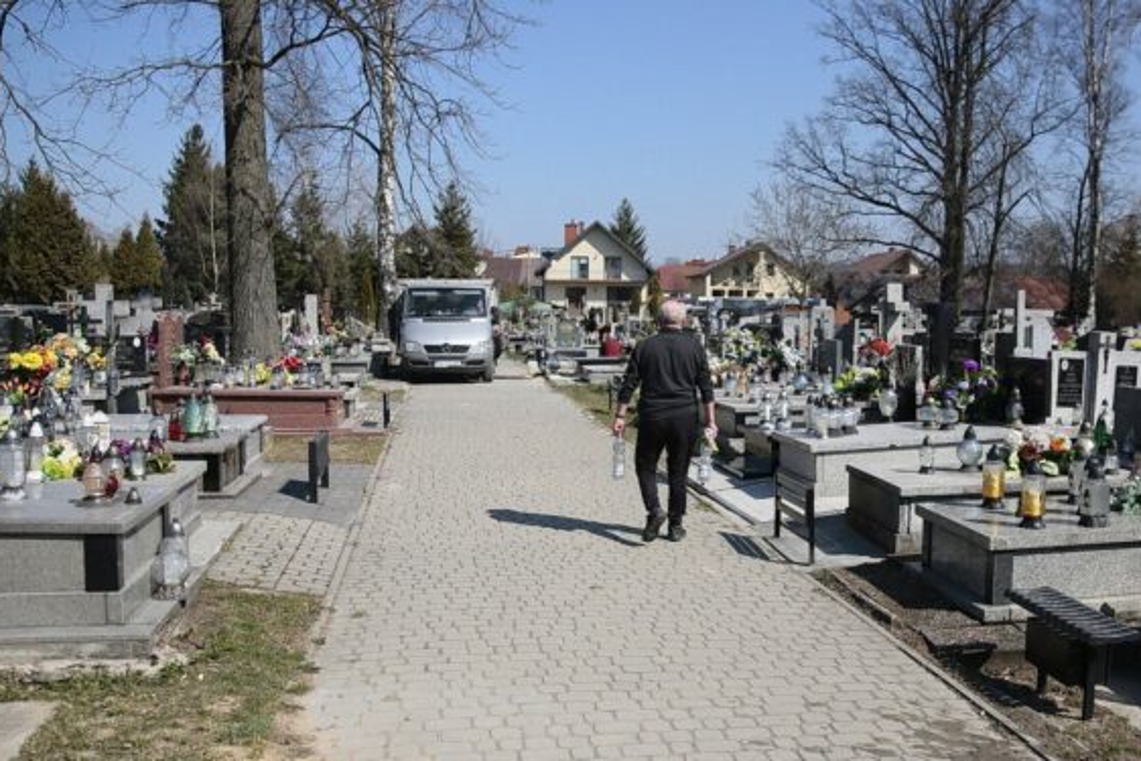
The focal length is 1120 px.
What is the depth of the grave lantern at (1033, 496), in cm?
719.1
